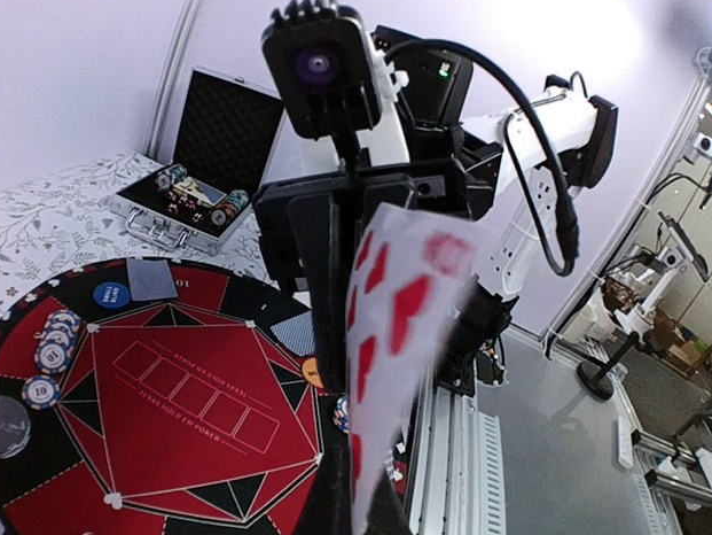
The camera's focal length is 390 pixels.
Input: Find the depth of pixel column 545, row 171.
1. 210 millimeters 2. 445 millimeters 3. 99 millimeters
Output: 2. 445 millimeters
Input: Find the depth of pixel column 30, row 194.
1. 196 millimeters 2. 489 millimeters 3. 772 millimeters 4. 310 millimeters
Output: 2. 489 millimeters
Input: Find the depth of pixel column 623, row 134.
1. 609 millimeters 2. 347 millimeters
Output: 1. 609 millimeters
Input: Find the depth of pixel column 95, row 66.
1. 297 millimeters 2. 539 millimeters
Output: 2. 539 millimeters
